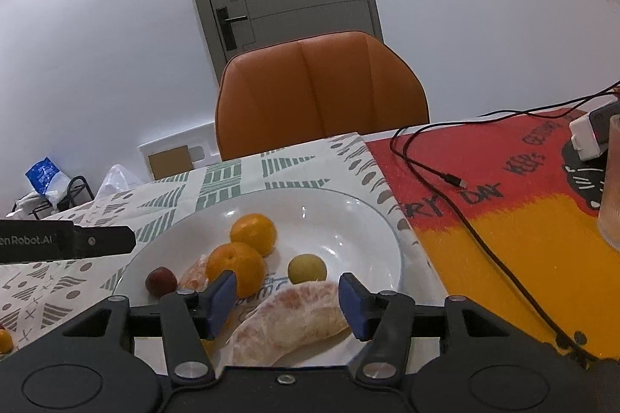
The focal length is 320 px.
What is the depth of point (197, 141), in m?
1.638
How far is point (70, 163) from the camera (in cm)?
164.1
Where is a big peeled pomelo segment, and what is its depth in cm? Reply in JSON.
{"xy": [290, 321], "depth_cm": 17.6}
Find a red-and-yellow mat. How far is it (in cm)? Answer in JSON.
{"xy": [513, 219], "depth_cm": 23.1}
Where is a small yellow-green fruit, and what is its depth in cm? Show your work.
Pixel: (307, 268)
Edges: (287, 270), (325, 265)
Size in the image = √((325 - 287)² + (270 - 265)²) = 38 px
Physical size ≈ 2.6 cm
Depth = focal length · physical size / size in the image = 320 · 2.6 / 38 = 21.9 cm
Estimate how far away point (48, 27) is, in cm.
123.4
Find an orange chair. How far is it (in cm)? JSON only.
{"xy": [320, 90], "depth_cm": 69.6}
